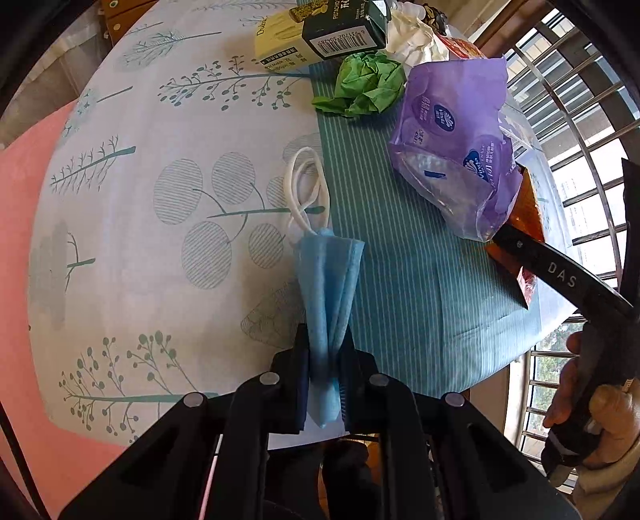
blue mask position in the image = (328, 280)
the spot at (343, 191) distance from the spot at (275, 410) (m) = 0.11
